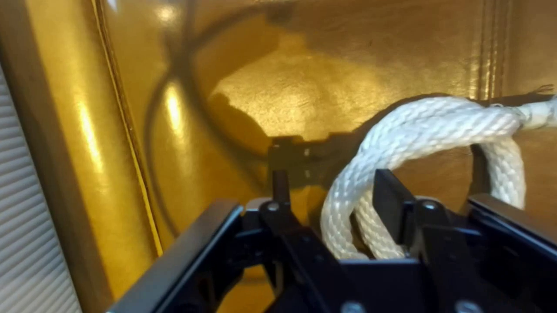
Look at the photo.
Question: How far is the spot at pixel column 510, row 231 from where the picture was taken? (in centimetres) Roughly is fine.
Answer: 11 centimetres

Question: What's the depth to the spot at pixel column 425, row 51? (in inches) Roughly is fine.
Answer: 7 inches

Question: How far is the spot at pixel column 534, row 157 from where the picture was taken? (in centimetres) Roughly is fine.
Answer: 19 centimetres

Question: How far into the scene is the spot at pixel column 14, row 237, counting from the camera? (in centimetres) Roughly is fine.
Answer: 19 centimetres

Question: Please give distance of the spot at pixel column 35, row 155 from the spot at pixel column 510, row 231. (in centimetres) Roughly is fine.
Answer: 25 centimetres

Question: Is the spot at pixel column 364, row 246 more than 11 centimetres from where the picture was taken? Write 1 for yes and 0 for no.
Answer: 1

